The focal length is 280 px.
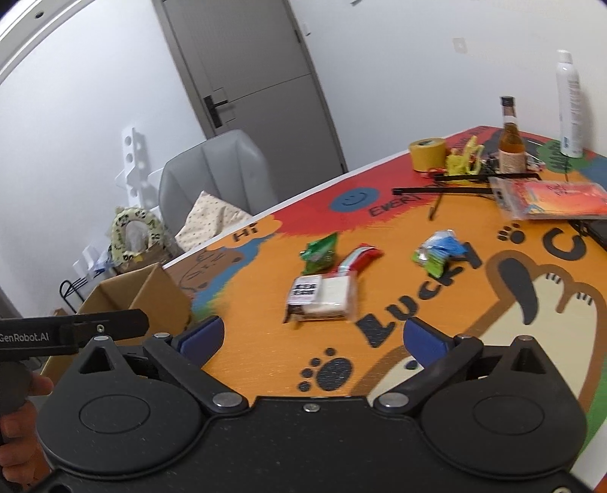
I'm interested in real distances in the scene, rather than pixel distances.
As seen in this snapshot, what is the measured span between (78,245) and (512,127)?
8.237 ft

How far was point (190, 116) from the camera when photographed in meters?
1.620

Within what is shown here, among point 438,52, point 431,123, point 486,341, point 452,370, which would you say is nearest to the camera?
point 452,370

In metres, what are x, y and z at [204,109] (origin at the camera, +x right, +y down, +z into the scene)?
(-0.710, -0.938, 1.628)

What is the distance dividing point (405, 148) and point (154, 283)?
1268mm

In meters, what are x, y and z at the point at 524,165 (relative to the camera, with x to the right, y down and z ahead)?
(0.370, -0.146, 0.372)

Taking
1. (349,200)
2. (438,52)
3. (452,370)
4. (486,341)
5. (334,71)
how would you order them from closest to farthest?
(452,370), (486,341), (349,200), (438,52), (334,71)

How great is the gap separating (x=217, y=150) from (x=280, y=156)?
3.157 ft

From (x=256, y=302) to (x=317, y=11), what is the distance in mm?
1696

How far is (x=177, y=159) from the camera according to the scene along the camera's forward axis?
1.038 meters

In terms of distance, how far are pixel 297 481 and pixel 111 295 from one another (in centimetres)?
44.0

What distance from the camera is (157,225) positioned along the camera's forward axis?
1.543 m

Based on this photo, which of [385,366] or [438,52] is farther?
[438,52]

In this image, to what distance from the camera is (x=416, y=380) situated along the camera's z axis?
64 mm

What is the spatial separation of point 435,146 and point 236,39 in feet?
5.696

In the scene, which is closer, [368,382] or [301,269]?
[368,382]

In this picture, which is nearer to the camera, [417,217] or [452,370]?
[452,370]

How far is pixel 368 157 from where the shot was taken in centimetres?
168.9

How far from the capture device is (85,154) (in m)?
1.428

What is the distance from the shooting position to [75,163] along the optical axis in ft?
4.656

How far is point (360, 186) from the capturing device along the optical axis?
554mm

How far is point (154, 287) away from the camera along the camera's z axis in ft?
0.966

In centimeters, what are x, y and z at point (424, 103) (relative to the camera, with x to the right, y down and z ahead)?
(44.6, -57.9, 95.0)
